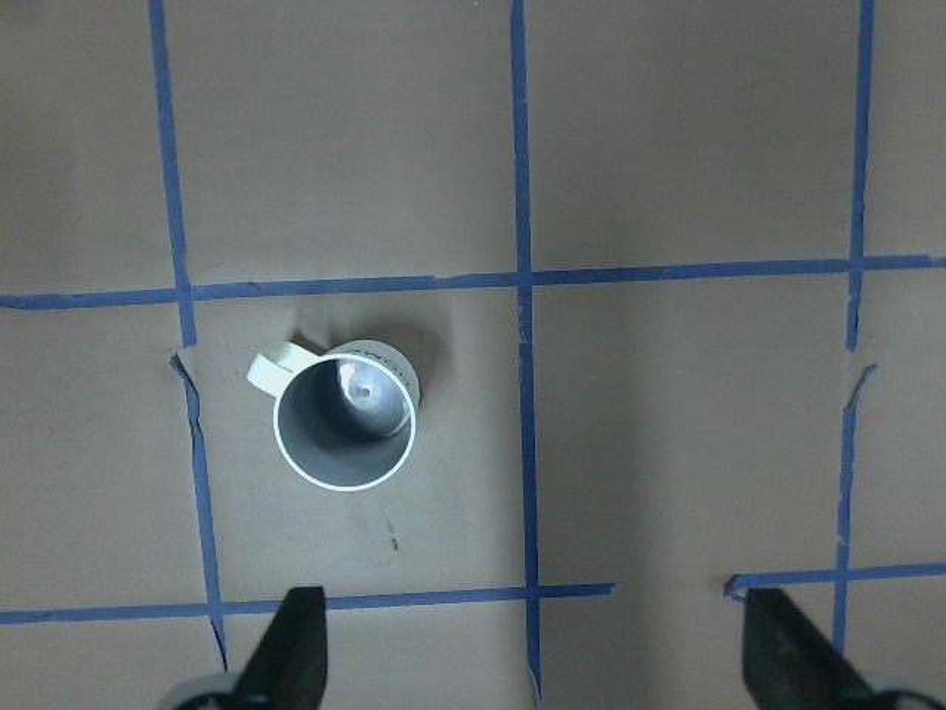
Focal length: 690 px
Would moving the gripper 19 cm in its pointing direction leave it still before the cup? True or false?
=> True.
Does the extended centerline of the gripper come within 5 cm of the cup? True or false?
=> False.
